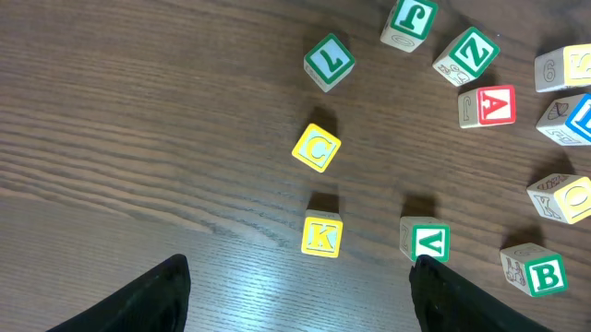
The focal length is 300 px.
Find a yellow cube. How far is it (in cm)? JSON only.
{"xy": [319, 144], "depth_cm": 23.5}
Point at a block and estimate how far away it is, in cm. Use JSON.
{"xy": [463, 63], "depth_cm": 23.1}
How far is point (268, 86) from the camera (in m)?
0.265
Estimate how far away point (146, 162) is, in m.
0.270
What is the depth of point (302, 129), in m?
0.266
